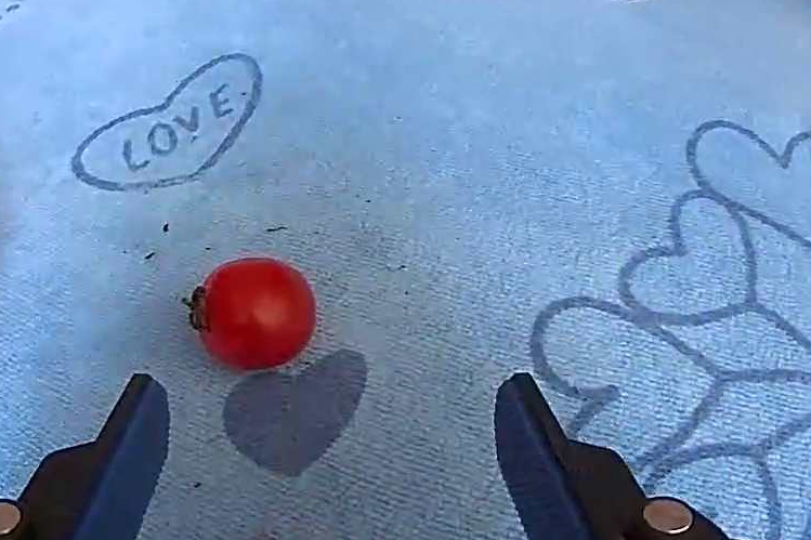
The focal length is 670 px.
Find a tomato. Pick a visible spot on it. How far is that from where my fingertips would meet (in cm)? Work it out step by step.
Where the fingertips would meet: pixel (332, 403), depth ~ 12.9 cm
Tomato: pixel (252, 314), depth ~ 15.6 cm
Forward = object depth - fingertip depth = 15.6 - 12.9 = 2.7 cm
Right of the fingertips ~ -1.9 cm
Down from the fingertips ~ -1.4 cm
Total distance = sqrt(forward**2 + right**2 + down**2) = sqrt(2.7**2 + (-1.9)**2 + (-1.4)**2) = 3.6 cm
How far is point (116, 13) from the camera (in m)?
0.315
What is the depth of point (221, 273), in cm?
16.4
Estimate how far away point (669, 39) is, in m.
0.254
